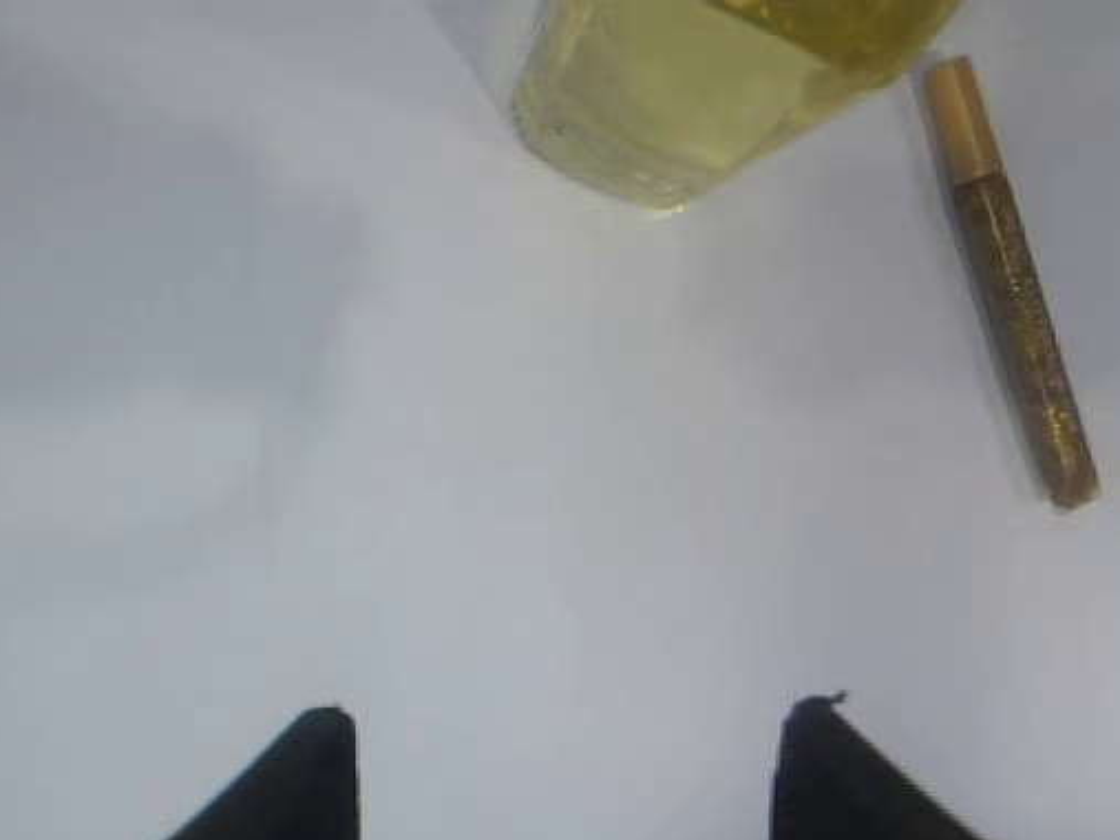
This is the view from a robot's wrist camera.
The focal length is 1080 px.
Question: What length does the gold glue stick have?
A: 13.1 cm
B: 22.7 cm
Answer: A

Question: Depth-wise, which is further back, the gold glue stick or the bottle?
A: the gold glue stick
B: the bottle
Answer: A

Question: Measure the gold glue stick at (x=1010, y=275) to the bottle at (x=703, y=76), straight line.
A: 15.2 cm
B: 8.6 cm
C: 26.9 cm
D: 47.7 cm
Answer: A

